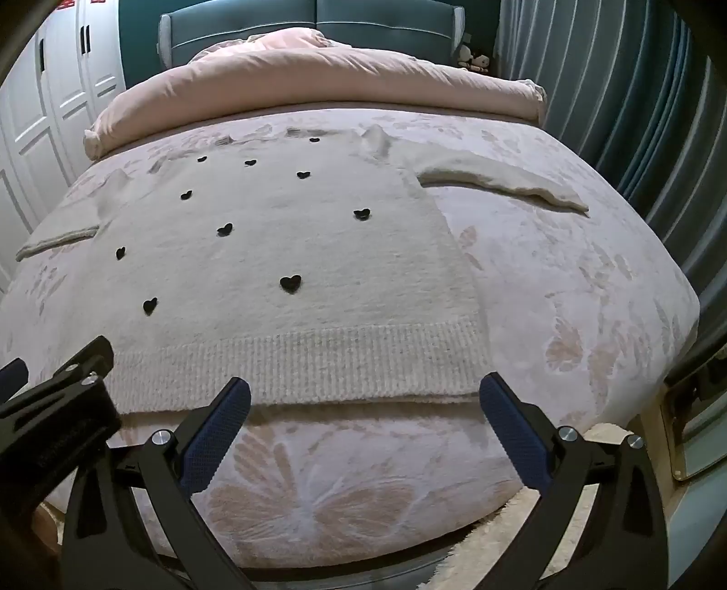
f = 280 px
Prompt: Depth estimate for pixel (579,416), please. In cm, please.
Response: 19.2 centimeters.

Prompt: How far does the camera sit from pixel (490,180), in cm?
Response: Depth: 42.5 centimeters.

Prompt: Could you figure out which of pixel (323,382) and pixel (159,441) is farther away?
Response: It would be pixel (323,382).

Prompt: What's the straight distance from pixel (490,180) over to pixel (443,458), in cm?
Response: About 43.8 centimeters, straight-line.

